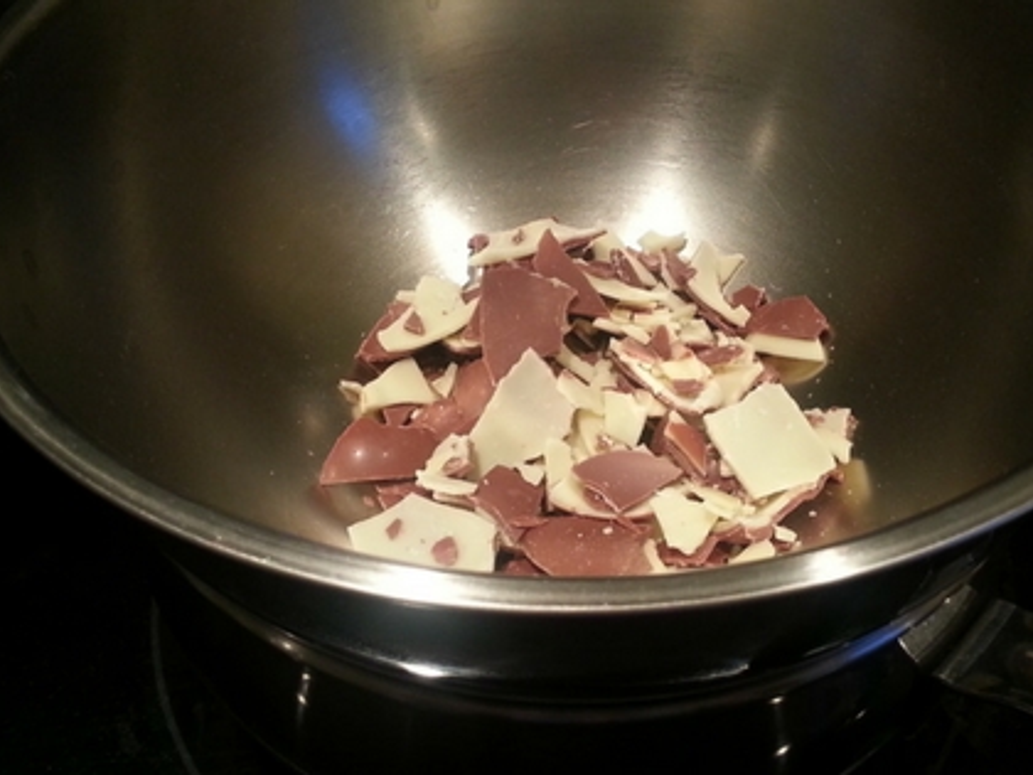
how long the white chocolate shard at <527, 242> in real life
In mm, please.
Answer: 27 millimetres.
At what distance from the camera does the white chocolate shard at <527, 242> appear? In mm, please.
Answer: 355 millimetres.
